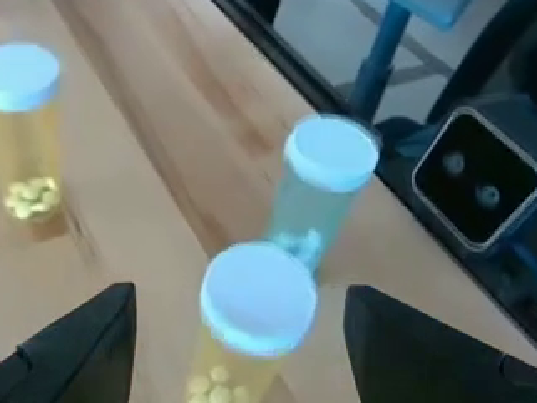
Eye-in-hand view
Query: Wedging a spacer between the yellow bottle near column 258, row 288 and the small bottle near column 17, row 67, should it be placed just right or left of the small bottle near column 17, row 67 in the image?
A: right
B: left
Result: A
Query: After flipping this image so top swaps with bottom, is the small bottle near column 17, row 67 on the left or right?
A: left
B: right
Result: A
